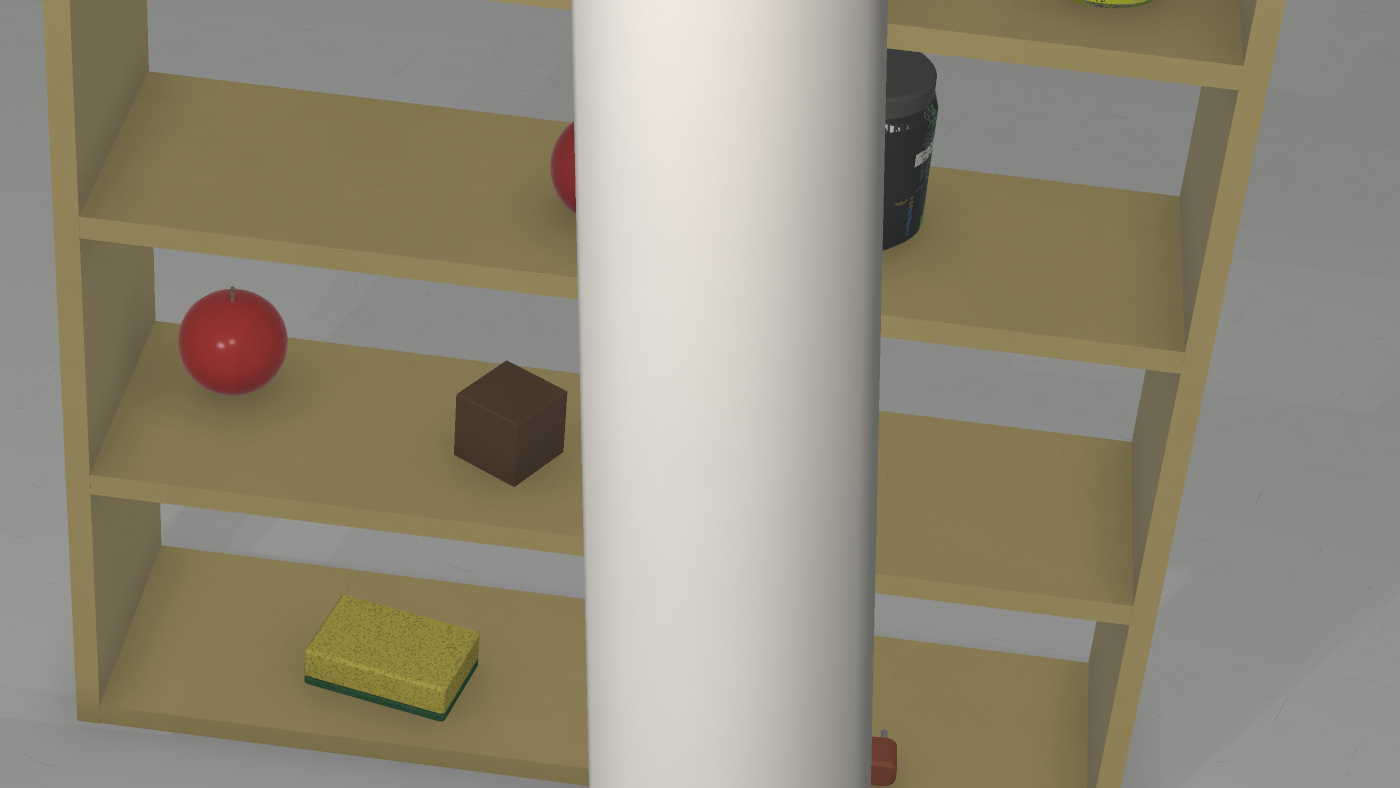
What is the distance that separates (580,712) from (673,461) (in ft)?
4.82

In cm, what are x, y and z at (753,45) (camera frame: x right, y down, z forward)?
(1.0, -6.8, 63.0)

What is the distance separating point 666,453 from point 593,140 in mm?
67

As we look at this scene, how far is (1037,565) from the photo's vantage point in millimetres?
1984

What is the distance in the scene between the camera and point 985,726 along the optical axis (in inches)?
84.47

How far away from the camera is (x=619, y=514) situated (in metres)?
0.69

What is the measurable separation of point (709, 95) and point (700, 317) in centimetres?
4.8

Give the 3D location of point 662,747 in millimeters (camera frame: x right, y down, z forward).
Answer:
(-8, 77, 704)

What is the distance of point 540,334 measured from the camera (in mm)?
2495

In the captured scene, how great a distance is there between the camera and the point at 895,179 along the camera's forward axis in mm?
1872

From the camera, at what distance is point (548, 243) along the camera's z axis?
188.7 cm

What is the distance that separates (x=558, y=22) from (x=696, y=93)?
7.447 feet

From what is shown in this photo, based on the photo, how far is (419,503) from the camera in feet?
6.51

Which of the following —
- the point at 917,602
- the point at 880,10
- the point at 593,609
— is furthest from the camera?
the point at 917,602

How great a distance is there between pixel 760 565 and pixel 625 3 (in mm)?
125

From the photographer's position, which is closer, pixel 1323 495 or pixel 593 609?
pixel 593 609

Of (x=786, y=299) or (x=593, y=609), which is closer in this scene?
(x=786, y=299)

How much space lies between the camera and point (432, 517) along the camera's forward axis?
197.6 cm

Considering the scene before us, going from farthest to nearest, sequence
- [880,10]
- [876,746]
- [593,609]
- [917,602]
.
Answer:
[917,602] → [876,746] → [593,609] → [880,10]

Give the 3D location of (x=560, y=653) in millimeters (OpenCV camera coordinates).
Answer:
(-94, 174, 2172)

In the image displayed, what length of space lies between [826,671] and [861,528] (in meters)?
0.03

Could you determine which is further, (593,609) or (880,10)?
(593,609)

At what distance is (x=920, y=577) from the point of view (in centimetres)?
196.6
